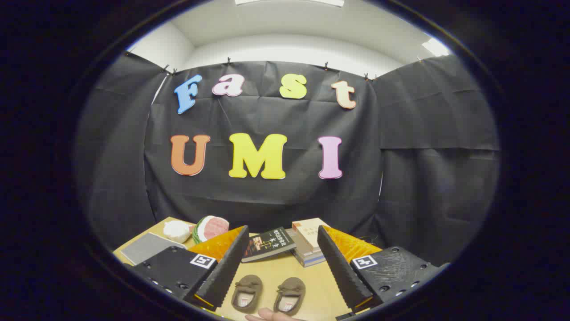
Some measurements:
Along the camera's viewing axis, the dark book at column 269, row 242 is 52.9 cm out.
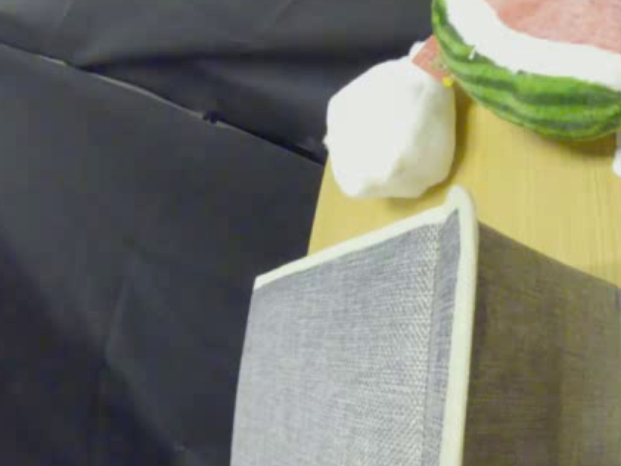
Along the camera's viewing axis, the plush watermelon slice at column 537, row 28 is 26.1 cm out.
